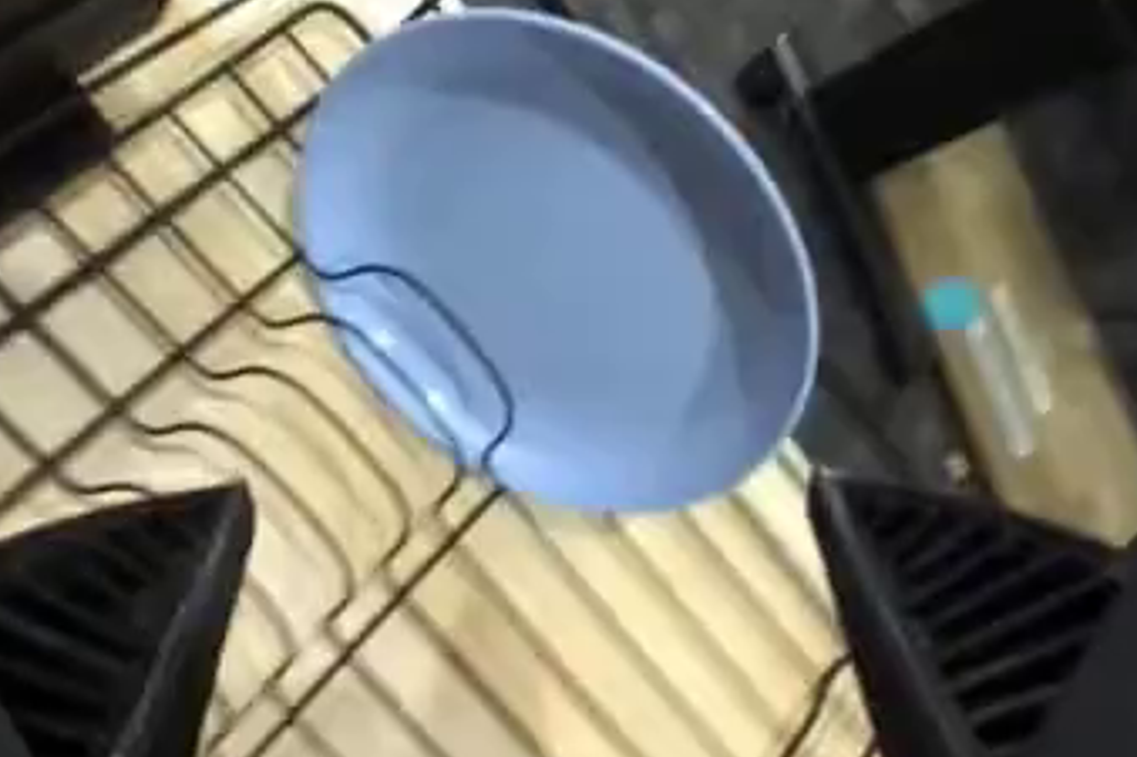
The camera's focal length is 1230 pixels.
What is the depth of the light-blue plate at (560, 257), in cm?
37.9
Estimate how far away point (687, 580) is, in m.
0.495
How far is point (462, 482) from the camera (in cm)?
45.3
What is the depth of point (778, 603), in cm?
51.5
